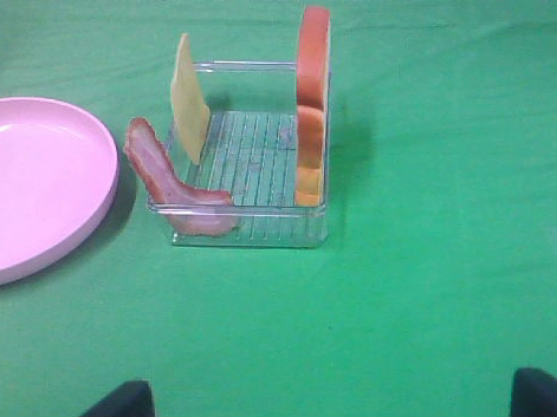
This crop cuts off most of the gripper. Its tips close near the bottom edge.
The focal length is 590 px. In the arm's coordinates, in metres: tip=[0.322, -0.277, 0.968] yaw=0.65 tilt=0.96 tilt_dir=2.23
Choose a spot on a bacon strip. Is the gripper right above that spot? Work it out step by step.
Bacon strip: pixel (148, 156)
Spot straight below the gripper: below the picture
Gap right in the picture ≈ -0.124 m
Gap up in the picture ≈ 0.269 m
Picture right, in the arm's axes = (cos(yaw), sin(yaw)) = (cos(0.65), sin(0.65)) = (0.796, 0.605)
Picture up, in the arm's axes = (-sin(yaw), cos(yaw)) = (-0.605, 0.796)
Move = gap right × picture right + gap up × picture up = -0.124 × (0.796, 0.605) + 0.269 × (-0.605, 0.796) = (-0.261, 0.139) m
New position = tip + move = (0.322, -0.277) + (-0.261, 0.139) = (0.061, -0.138) m
Distance to move = √((-0.261)² + 0.139²) = 0.296 m
Lined up (within 0.02 m)? 0.296 ≥ 0.02, so no
